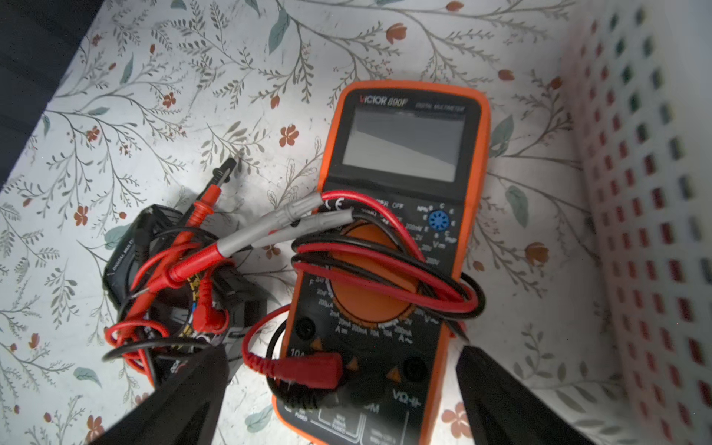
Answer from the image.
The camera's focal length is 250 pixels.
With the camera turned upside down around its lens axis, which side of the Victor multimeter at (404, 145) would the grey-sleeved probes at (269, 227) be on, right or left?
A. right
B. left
A
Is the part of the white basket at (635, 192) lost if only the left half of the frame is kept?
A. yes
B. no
A
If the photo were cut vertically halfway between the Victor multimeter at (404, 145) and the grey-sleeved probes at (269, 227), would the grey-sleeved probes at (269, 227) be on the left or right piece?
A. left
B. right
A
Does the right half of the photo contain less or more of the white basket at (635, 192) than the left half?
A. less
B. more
B
